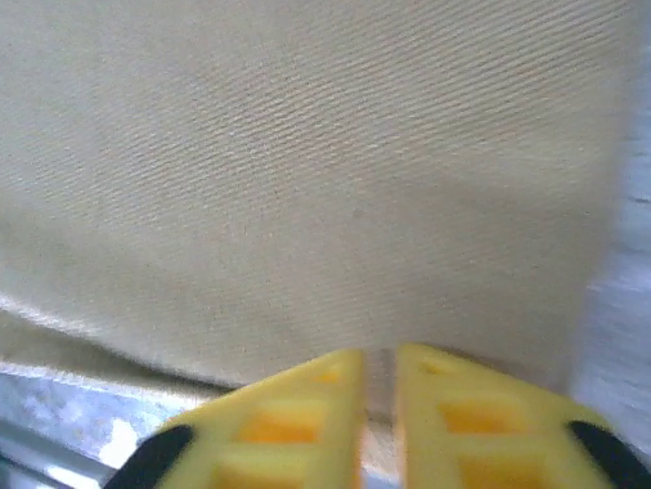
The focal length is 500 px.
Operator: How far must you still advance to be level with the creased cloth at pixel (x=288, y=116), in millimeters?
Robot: 56 mm
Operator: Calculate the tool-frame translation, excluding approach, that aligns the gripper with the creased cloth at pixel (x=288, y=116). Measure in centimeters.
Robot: left: 2.3 cm; up: 3.1 cm
